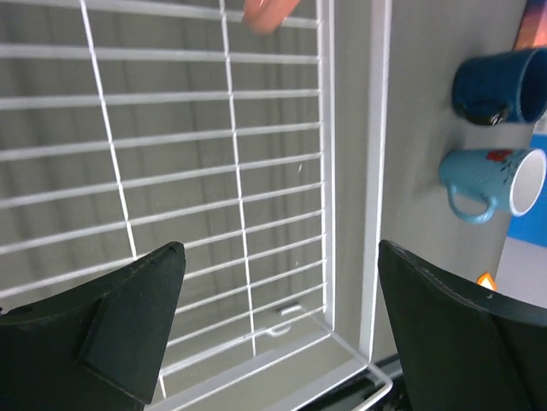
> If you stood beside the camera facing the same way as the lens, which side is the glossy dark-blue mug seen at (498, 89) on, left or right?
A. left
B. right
B.
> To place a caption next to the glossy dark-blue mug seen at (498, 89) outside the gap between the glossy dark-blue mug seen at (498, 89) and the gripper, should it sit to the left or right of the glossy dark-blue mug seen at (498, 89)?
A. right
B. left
A.
